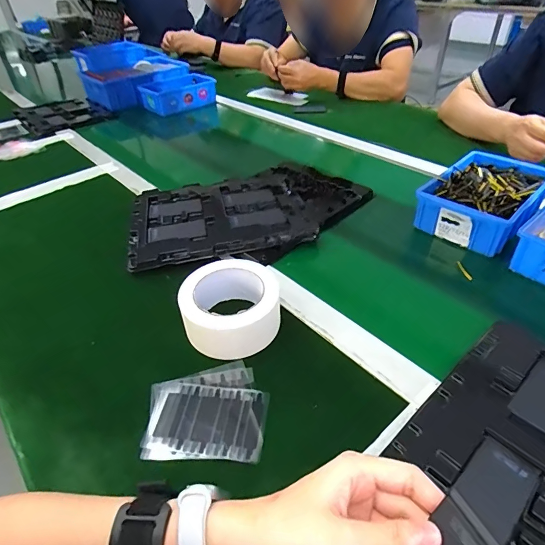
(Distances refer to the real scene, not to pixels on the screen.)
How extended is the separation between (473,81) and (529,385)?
84.4 centimetres

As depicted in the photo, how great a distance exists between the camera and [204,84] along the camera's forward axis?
114.1 cm

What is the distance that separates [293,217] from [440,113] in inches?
24.53

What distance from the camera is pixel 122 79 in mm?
1132

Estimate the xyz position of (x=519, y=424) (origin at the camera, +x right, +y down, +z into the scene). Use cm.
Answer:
(21.8, 13.3, 33.6)

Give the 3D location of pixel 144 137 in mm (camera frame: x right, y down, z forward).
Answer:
(-527, -558, 1577)

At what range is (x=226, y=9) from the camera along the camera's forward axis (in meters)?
1.782

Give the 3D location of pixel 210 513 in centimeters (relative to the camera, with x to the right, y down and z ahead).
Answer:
(-3.9, 15.1, 24.0)

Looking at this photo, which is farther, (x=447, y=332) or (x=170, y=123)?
(x=170, y=123)

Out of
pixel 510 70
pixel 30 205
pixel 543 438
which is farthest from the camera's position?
pixel 510 70

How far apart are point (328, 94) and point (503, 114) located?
0.544 meters

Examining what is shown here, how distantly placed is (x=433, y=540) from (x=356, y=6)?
1.566 m

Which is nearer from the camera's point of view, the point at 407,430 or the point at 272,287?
the point at 407,430

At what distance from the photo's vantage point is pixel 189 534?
235mm

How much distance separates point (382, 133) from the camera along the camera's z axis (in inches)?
42.06

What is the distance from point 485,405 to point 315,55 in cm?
150.8

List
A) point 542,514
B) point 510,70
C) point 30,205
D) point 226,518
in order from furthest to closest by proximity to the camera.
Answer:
point 510,70
point 30,205
point 542,514
point 226,518

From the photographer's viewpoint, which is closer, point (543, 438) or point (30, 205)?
point (543, 438)

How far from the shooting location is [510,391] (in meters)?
0.359

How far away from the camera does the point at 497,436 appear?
12.90 inches

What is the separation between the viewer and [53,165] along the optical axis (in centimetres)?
93.2

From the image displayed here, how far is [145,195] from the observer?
70.0 cm

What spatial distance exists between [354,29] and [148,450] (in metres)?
1.547
